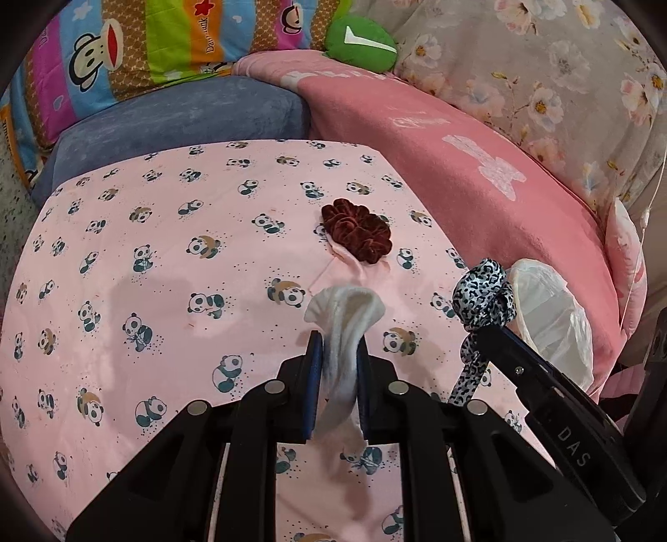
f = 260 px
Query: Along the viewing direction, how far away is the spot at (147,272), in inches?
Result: Depth: 7.9 inches.
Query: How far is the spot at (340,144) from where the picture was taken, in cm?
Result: 43.4 centimeters, roughly.
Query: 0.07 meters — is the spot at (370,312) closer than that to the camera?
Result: No.
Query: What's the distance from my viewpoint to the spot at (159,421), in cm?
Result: The depth is 13.5 centimeters.
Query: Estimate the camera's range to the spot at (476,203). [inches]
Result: 16.9 inches or so.
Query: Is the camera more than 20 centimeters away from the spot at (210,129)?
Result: Yes.
